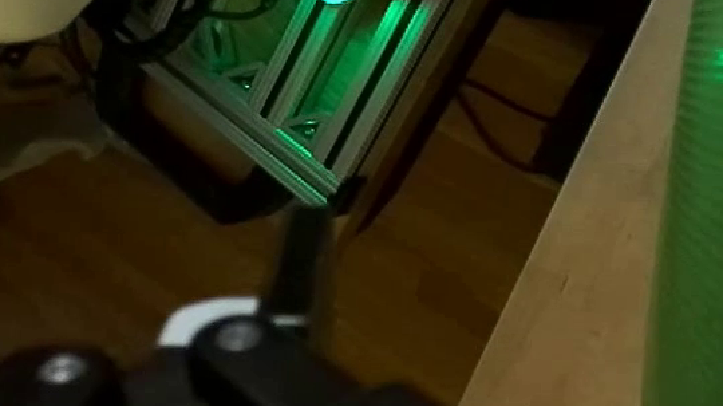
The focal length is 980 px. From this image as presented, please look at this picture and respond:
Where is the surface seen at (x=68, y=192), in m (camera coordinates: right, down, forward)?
(-0.635, -0.026, 2.178)

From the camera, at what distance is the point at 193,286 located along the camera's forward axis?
202.4 cm

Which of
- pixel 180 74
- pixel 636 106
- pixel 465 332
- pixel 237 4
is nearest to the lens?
pixel 636 106

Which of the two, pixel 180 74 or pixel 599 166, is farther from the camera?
pixel 180 74

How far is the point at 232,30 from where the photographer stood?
849mm

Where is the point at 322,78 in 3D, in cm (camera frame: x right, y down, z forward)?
(-3.2, -10.4, 81.5)

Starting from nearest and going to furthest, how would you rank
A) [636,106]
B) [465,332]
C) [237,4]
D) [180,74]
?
[636,106] < [237,4] < [180,74] < [465,332]

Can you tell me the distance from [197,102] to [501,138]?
802 millimetres

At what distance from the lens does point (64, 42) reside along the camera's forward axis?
0.989 metres

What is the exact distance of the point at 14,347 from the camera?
2326 mm

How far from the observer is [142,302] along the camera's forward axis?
6.888 ft

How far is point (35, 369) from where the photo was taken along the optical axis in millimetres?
110

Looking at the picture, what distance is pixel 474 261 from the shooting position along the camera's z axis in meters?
1.677

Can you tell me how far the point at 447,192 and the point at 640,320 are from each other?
1.087 metres

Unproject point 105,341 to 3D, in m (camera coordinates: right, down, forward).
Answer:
(-0.549, 0.294, 2.167)

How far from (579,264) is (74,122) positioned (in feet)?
4.640

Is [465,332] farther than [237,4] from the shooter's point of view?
Yes

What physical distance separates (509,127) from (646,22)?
39.12 inches

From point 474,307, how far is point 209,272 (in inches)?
23.07

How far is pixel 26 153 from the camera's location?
1.746 meters

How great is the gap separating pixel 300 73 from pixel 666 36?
0.336 meters

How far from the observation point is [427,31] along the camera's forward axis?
76.3cm

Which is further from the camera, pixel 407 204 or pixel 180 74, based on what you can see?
pixel 407 204
